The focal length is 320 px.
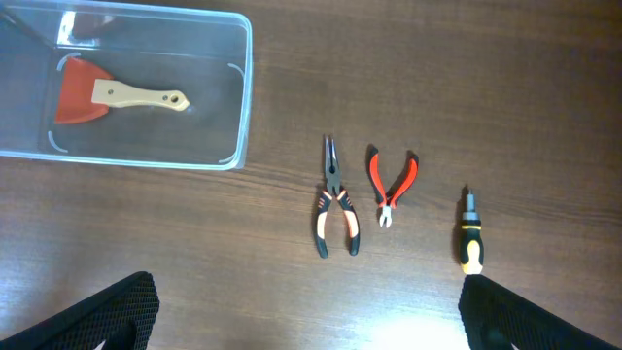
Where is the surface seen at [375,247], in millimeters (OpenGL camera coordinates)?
(96, -104, -447)

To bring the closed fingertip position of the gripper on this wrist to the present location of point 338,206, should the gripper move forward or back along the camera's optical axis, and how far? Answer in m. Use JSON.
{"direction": "forward", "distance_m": 0.356}

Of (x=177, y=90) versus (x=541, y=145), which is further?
(x=541, y=145)

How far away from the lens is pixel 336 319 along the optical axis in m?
0.435

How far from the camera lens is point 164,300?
0.430 meters

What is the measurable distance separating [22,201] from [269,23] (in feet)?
1.421

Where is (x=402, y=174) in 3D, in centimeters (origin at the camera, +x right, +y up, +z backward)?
(13.8, -0.1, -45.9)

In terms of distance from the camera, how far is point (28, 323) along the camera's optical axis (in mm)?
420

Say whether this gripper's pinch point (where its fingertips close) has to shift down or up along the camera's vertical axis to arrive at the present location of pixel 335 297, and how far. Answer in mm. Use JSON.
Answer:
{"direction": "down", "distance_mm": 136}

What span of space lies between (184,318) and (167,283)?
0.173 feet

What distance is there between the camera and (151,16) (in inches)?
14.71

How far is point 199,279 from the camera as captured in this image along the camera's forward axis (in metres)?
0.434

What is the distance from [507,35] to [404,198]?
307 mm

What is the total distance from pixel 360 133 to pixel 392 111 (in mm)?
60

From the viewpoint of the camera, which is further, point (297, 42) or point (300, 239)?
point (297, 42)

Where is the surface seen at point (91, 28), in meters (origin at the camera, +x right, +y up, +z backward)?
(-0.282, 0.189, -0.407)

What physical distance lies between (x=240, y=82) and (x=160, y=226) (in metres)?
0.235

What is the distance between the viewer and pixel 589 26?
19.44 inches

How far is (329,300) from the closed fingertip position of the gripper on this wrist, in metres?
0.372

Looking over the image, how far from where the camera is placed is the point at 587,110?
0.479 metres

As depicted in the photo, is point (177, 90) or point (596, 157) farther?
point (596, 157)

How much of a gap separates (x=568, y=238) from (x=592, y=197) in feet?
0.240

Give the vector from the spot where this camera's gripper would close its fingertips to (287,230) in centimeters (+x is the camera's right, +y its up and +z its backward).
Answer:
(-2.9, -4.5, -35.0)

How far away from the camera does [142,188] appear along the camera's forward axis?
0.444 metres

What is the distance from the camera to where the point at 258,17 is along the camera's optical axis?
475 mm
